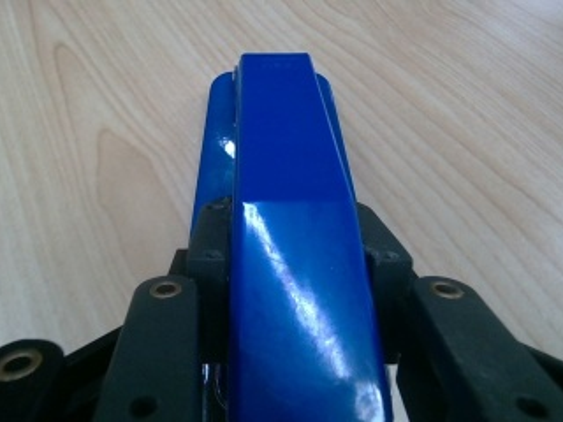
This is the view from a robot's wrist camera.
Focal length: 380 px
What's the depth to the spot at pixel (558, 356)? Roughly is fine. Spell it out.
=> one hundred twenty-three millimetres
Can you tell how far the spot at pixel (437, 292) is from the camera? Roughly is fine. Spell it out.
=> seventy-one millimetres
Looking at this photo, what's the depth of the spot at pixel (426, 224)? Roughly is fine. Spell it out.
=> one hundred forty-one millimetres
